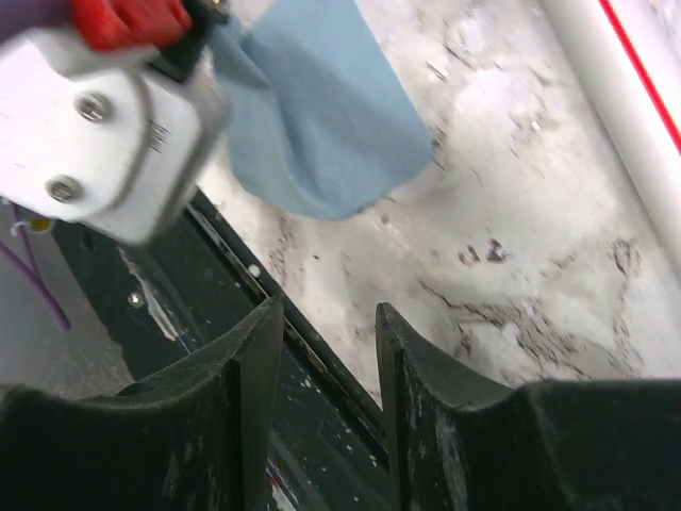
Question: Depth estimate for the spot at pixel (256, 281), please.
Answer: ~0.251 metres.

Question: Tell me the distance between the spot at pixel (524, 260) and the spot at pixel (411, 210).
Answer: ~0.055 metres.

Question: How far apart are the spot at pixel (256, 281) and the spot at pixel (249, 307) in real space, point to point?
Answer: ~0.016 metres.

